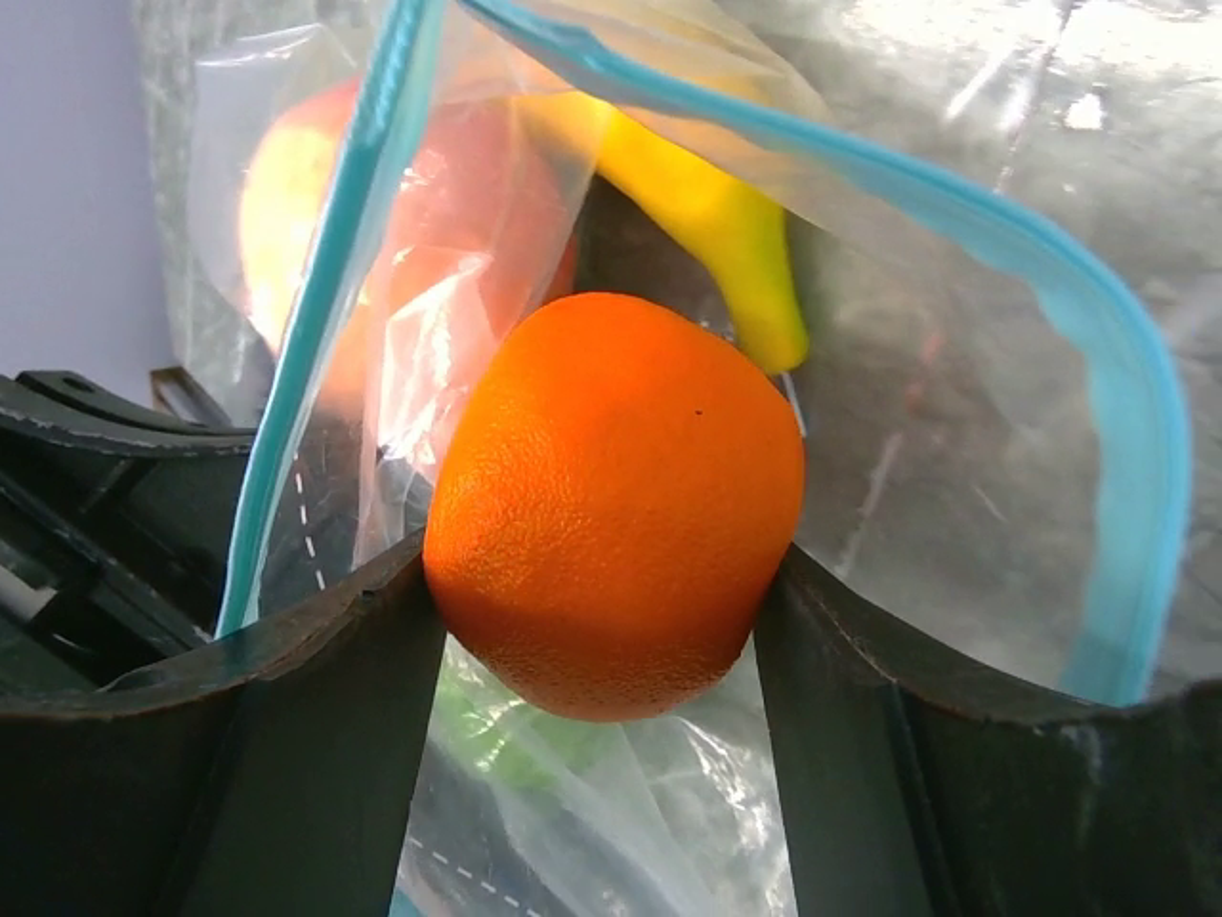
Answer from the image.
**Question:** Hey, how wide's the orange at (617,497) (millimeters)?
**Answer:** Something like 56 millimeters.

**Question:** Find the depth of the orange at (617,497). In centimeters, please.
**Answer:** That's 11.1 centimeters.

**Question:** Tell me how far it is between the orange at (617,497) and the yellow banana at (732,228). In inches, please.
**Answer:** About 2.7 inches, straight-line.

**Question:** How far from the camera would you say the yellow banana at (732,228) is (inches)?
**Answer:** I'd estimate 5.9 inches.

